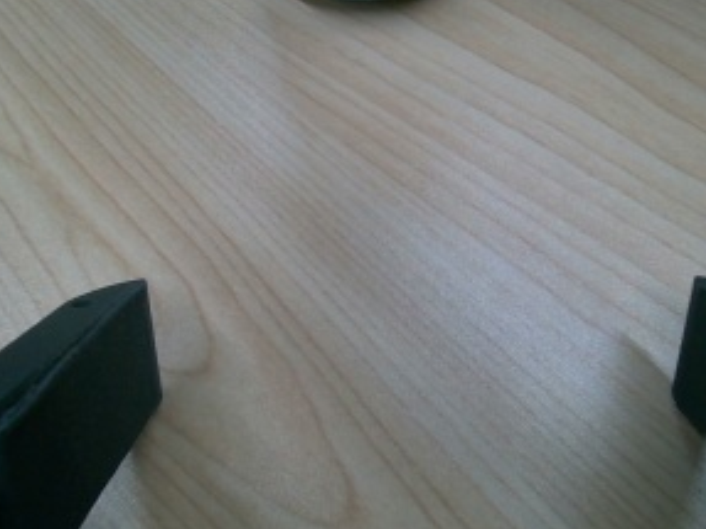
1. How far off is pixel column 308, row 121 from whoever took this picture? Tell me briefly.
Along the camera's viewing axis, pixel column 308, row 121 is 162 millimetres out.
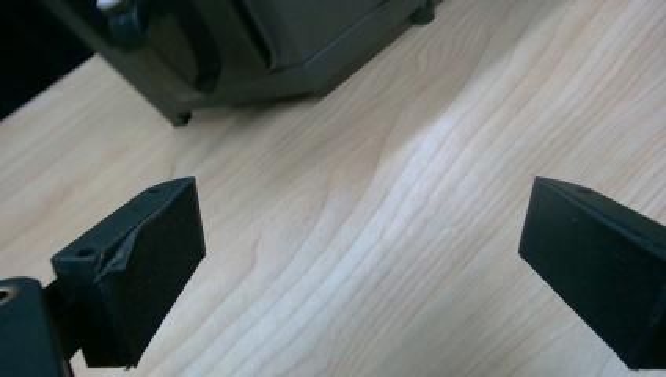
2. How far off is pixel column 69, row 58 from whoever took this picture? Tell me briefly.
Along the camera's viewing axis, pixel column 69, row 58 is 1734 millimetres out.
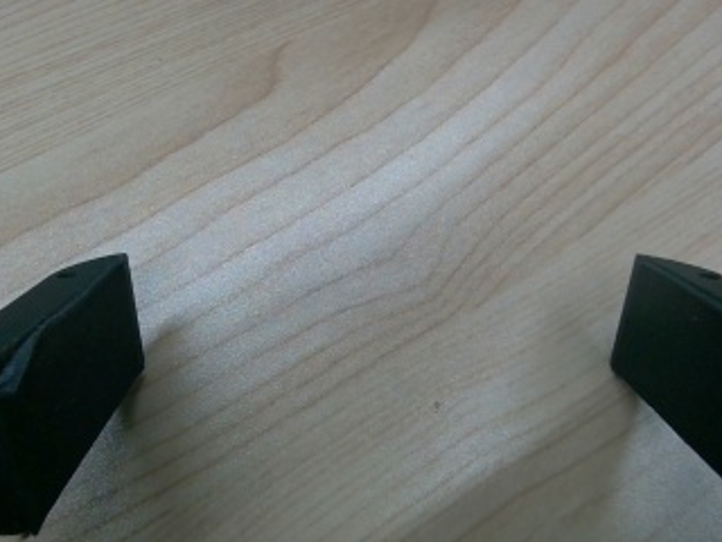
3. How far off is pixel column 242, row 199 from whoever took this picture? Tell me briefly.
Along the camera's viewing axis, pixel column 242, row 199 is 144 millimetres out.
